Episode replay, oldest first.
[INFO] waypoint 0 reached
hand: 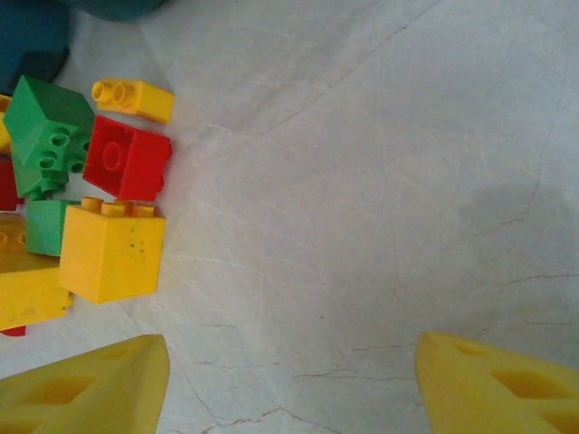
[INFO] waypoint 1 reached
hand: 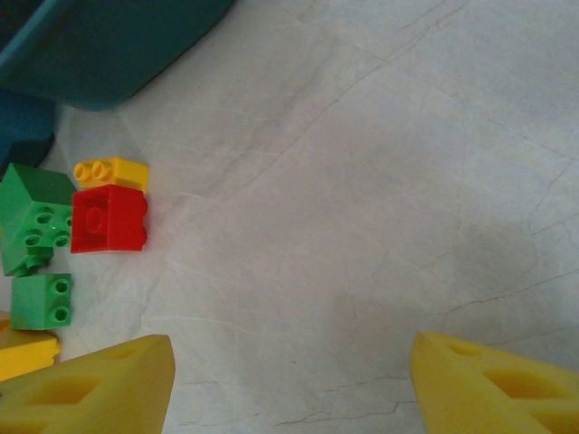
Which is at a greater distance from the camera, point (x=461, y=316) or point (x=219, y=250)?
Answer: point (x=219, y=250)
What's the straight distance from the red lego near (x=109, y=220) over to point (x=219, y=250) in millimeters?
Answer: 54
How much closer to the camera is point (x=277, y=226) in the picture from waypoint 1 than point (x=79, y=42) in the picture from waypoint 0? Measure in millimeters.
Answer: 67
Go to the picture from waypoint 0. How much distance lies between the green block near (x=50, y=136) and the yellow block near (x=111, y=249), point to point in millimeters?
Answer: 75
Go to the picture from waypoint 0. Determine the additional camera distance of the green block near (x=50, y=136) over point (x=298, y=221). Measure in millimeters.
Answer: 41
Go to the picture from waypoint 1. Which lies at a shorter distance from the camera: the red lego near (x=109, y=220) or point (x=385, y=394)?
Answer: point (x=385, y=394)
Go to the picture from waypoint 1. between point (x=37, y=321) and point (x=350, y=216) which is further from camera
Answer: point (x=37, y=321)
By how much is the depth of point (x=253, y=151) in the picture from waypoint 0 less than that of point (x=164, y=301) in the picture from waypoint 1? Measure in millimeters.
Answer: 28
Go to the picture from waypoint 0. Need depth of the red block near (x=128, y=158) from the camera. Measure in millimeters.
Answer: 151
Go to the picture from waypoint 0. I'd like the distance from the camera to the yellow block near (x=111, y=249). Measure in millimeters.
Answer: 152
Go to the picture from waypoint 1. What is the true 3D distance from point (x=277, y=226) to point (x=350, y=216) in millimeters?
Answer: 32
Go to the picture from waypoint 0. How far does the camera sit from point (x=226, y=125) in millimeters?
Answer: 155
